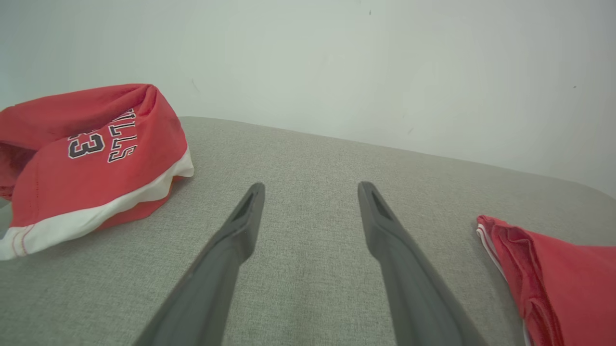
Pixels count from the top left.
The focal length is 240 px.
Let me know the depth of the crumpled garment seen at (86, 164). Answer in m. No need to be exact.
about 0.19 metres
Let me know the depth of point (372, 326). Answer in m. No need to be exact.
about 0.17 metres
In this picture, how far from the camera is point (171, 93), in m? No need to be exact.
about 0.59 metres
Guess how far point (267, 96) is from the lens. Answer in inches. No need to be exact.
about 23 inches
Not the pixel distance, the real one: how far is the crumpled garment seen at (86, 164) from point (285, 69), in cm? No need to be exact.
about 47 centimetres
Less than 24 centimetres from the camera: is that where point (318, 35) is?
no
